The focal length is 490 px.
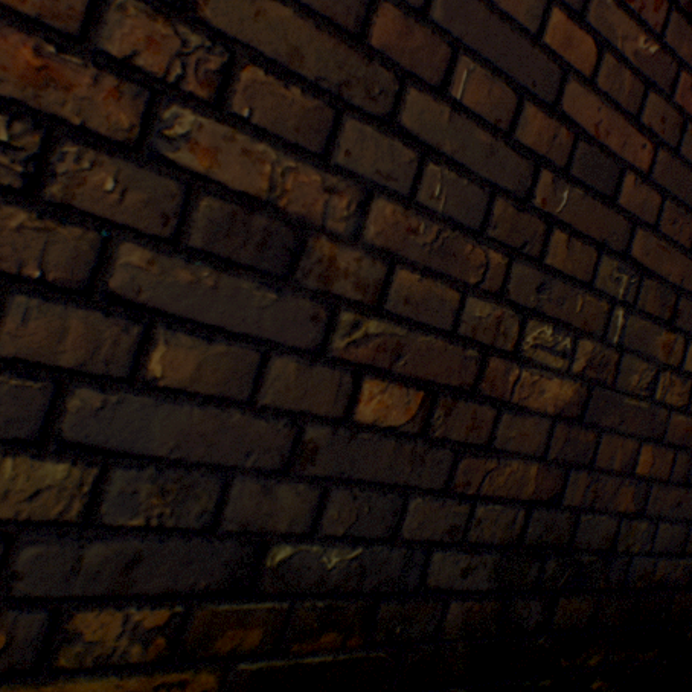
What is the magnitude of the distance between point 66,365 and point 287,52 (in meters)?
0.50

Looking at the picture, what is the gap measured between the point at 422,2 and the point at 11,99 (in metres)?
0.58

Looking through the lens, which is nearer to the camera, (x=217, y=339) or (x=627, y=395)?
(x=217, y=339)

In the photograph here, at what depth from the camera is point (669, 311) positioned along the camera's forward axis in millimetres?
1099

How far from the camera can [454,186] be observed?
31.7 inches

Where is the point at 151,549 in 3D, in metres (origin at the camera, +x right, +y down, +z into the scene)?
(-0.26, 0.27, 0.70)

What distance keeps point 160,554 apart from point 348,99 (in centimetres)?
69

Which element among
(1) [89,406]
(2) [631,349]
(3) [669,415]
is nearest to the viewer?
(1) [89,406]

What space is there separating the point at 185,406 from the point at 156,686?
1.29 ft

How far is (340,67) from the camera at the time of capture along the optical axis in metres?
0.70

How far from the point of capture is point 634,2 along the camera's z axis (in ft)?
2.96

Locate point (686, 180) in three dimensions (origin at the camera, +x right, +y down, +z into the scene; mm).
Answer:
(801, -389, 1053)

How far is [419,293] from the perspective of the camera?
807mm

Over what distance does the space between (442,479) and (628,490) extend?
561 millimetres

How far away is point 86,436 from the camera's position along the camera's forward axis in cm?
64

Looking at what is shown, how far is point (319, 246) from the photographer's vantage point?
725 millimetres

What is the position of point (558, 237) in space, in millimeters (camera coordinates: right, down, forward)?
(422, -216, 918)

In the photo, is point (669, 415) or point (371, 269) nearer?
point (371, 269)

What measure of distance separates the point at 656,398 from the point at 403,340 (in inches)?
29.1

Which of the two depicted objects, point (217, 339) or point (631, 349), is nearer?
point (217, 339)

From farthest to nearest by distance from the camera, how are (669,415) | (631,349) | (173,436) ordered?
(669,415) → (631,349) → (173,436)

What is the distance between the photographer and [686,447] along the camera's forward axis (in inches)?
47.4

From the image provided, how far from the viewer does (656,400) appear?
44.2 inches
